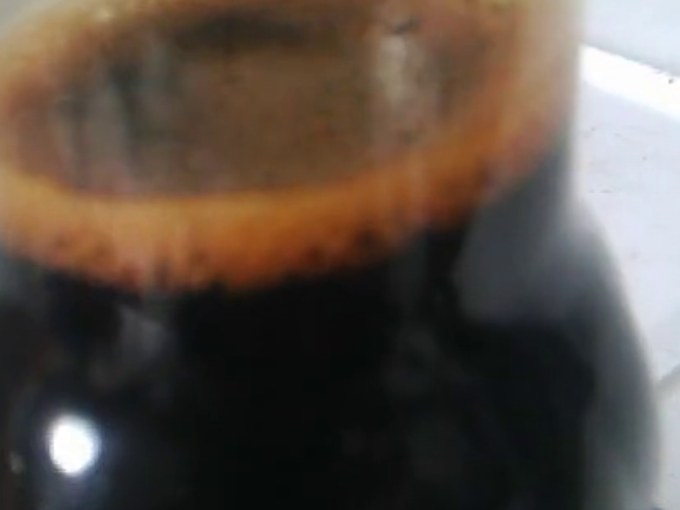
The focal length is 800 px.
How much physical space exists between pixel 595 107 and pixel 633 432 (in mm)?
183

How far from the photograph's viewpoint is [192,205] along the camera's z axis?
0.37m

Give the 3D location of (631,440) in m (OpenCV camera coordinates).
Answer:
(0.087, 0.055, 0.252)

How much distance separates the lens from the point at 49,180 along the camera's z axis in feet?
1.23

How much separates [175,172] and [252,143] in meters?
0.04

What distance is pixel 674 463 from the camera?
0.793ft

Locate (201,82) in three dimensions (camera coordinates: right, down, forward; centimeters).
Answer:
(-7.3, -9.1, 41.9)

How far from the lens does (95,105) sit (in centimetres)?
40.4

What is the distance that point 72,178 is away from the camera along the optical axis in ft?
1.23

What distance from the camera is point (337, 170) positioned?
384mm

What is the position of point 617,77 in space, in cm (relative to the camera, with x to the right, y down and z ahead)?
(13.1, -8.5, 39.7)

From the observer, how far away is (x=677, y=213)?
32.6 cm

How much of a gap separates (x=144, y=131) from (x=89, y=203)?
0.05 metres

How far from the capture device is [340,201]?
14.66 inches

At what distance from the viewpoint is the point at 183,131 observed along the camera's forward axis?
39.5cm
